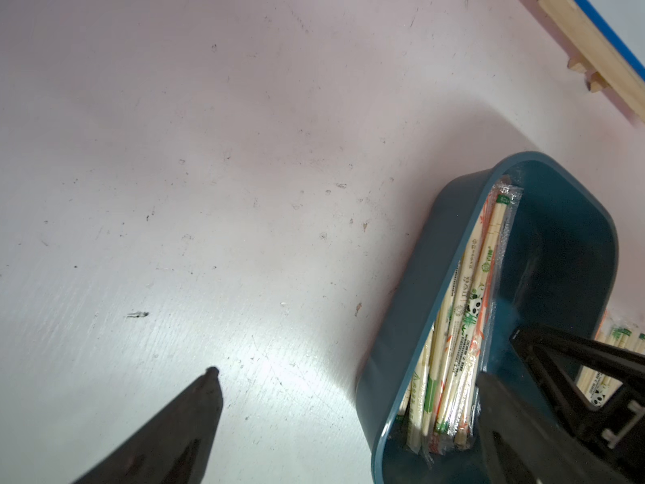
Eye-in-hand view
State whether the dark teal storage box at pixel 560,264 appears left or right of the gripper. right
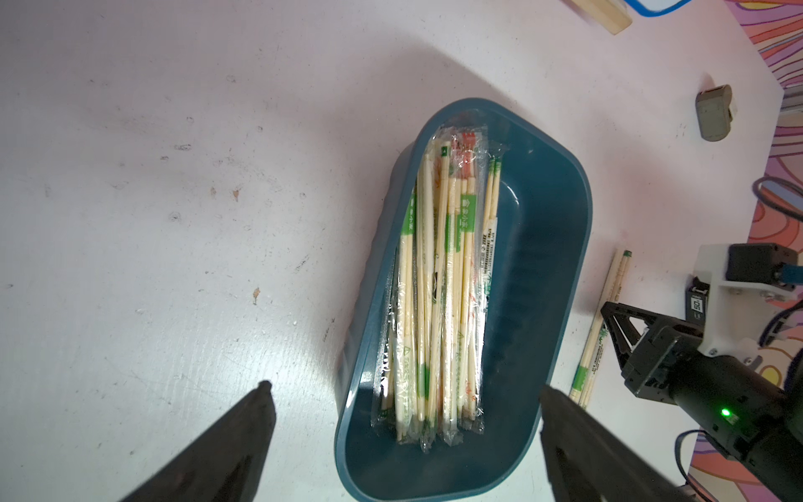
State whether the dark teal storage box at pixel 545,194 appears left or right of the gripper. right
